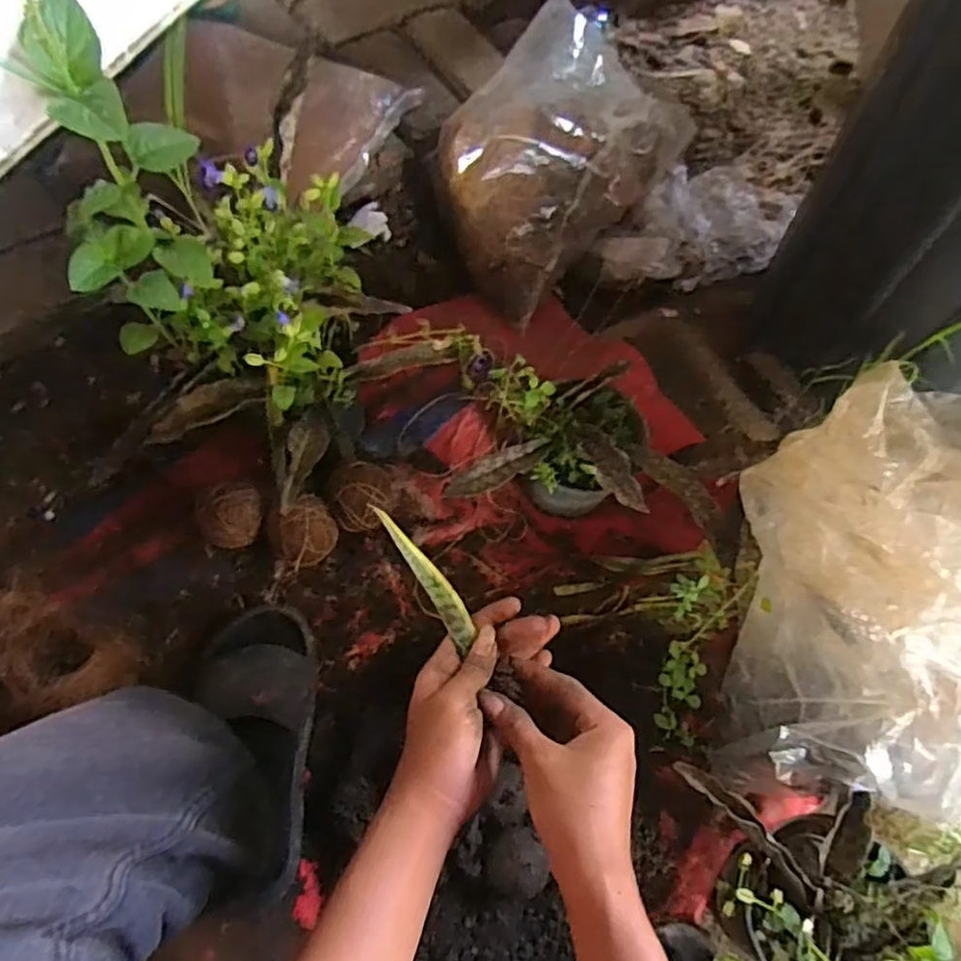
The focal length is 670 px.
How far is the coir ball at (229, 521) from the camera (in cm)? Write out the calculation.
Edges: (195, 516), (263, 516)
True span ≈ 7.1 cm
Span in the image = 263 - 195 = 68 px
Distance from the camera = focal length × true span / span in the image = 670 × 7.1 / 68 = 70.0 cm
